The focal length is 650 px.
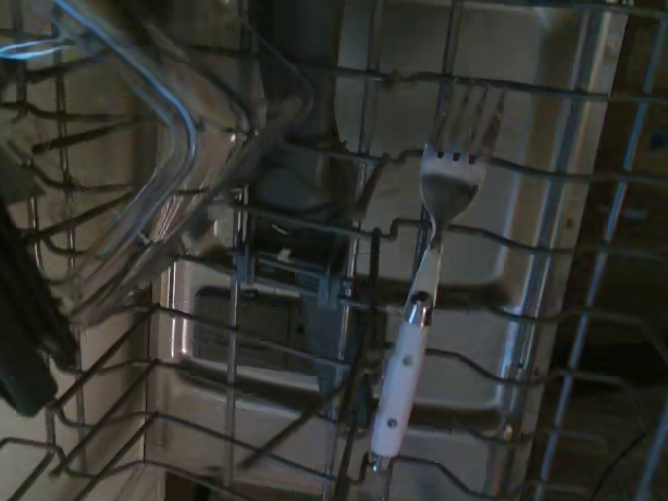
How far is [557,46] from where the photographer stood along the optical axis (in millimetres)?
252

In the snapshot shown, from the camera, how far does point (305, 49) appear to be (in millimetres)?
258

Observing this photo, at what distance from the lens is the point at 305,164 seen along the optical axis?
0.905 ft

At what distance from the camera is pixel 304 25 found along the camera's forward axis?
0.255 m

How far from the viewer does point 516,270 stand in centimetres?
28.9

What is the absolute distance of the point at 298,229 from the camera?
285mm

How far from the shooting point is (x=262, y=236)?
288 mm

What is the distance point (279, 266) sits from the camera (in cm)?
29.1

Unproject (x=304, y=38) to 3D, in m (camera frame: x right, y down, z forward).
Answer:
(-0.012, -0.083, 0.257)

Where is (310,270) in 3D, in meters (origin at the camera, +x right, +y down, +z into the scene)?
(-0.010, 0.009, 0.288)

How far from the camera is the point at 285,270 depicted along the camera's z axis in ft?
0.955
